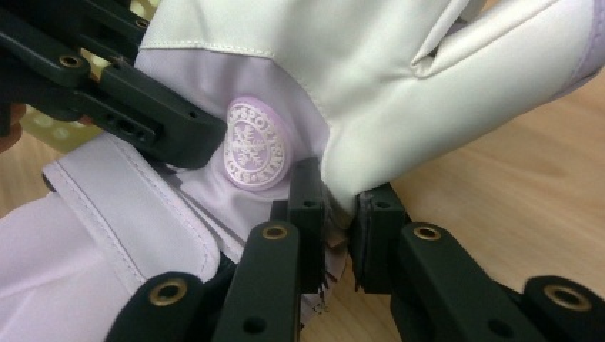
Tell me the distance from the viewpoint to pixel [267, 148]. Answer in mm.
98 mm
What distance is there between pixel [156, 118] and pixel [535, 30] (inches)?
3.5 in
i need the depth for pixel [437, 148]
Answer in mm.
81 mm
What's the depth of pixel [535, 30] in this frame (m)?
0.061 m
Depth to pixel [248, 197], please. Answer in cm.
10.9 cm
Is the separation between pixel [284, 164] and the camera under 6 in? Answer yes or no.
yes
